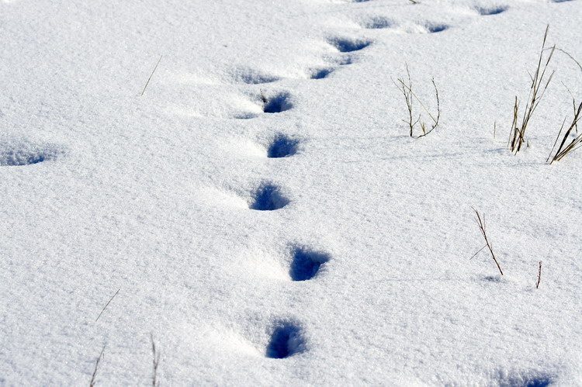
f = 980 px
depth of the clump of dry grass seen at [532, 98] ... 2.1m
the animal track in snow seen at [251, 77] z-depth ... 2.3m
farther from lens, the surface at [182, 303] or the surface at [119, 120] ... the surface at [119, 120]
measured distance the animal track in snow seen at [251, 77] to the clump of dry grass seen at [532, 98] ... 0.6m
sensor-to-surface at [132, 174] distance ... 1.9m
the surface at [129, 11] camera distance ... 2.6m
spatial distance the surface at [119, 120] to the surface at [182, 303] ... 0.6m
